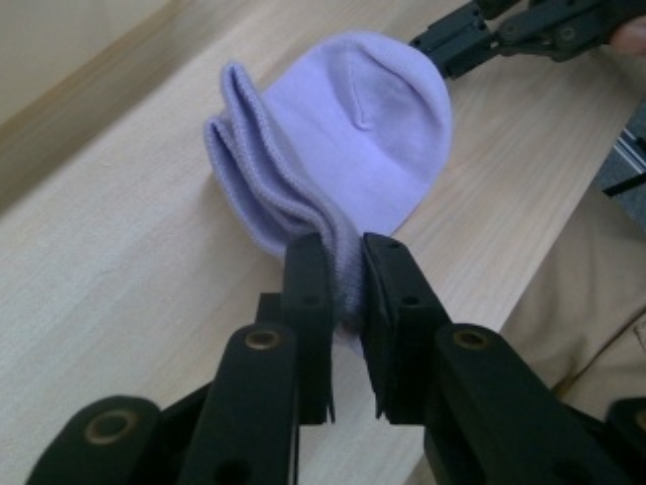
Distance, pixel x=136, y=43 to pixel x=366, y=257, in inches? roughly 5.9 in
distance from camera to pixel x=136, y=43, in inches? 7.2 in, roughly.
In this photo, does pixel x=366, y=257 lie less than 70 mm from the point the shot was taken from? nope
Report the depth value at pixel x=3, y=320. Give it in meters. Estimated at 0.148 m.
